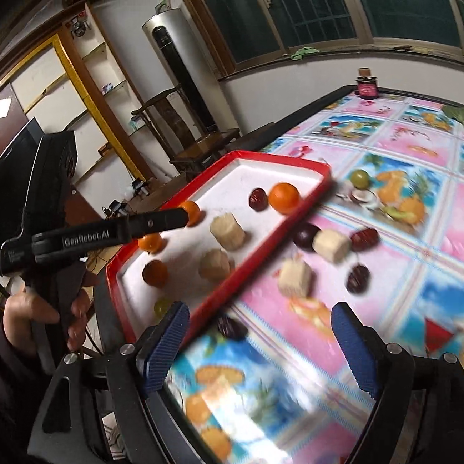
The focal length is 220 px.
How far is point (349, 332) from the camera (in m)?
0.087
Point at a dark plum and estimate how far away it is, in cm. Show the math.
Position in the image: (306, 236)
Edges: (302, 249), (309, 223)
Span in pixels = √((309 - 302)² + (249 - 223)²) = 27 px
Physical span ≈ 2.7 cm
Depth = focal length × physical span / span in pixels = 220 × 2.7 / 27 = 22.0 cm
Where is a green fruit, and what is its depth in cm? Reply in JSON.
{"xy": [360, 178], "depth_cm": 23.6}
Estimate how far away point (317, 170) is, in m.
0.266
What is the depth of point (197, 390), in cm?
15.8
